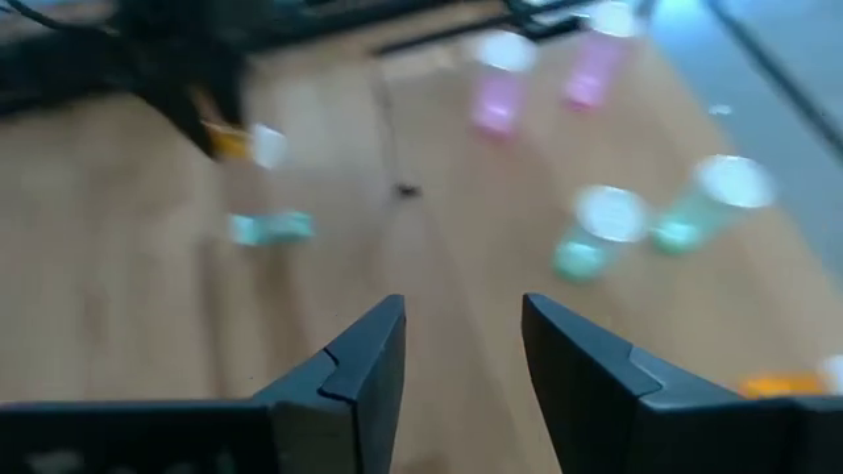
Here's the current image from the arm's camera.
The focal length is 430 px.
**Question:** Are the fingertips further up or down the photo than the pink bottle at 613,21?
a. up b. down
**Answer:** b.

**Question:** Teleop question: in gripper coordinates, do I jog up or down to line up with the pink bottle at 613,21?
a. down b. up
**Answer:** b.

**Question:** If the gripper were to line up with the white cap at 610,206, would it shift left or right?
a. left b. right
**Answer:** b.

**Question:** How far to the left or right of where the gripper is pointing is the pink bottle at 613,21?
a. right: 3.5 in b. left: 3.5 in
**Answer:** a.

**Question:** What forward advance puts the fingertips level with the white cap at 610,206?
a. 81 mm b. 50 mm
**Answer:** a.

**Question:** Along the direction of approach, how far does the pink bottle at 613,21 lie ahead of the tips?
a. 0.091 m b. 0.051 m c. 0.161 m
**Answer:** c.

